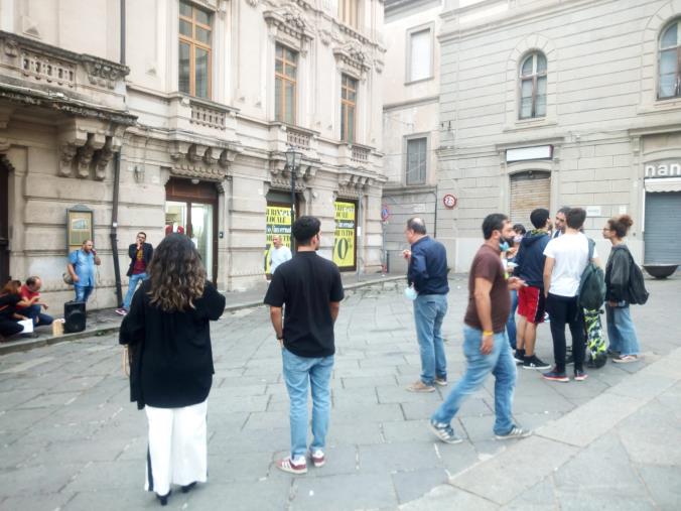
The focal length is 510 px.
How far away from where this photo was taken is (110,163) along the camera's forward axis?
460 inches

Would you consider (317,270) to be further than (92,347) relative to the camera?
No

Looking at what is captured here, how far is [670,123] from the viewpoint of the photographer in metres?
16.7

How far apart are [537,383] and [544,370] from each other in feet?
1.81

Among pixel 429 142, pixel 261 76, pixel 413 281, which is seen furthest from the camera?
pixel 429 142

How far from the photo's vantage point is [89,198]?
37.2 feet

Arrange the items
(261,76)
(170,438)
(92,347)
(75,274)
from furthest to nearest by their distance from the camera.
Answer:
1. (261,76)
2. (75,274)
3. (92,347)
4. (170,438)

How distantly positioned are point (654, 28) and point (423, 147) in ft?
34.0

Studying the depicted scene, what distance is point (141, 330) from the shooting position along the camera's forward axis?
3.30 meters

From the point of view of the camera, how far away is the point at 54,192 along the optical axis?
10.7 metres

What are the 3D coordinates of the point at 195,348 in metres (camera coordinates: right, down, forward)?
(-0.95, 0.61, 3.33)

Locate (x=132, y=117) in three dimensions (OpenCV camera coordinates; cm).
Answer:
(-453, -300, 1108)

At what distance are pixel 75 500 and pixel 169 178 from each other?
11010 millimetres

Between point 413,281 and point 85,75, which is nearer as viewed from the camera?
point 413,281

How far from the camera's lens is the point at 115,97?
1117 cm

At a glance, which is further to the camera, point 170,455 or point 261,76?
point 261,76

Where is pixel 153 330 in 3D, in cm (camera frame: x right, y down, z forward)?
(-120, 48, 327)

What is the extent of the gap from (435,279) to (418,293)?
0.24 m

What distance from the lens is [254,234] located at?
15.8m

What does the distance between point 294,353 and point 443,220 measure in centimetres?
2010

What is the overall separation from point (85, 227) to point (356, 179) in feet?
35.7

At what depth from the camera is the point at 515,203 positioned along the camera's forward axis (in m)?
20.7

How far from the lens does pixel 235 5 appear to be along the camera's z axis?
14.8 meters
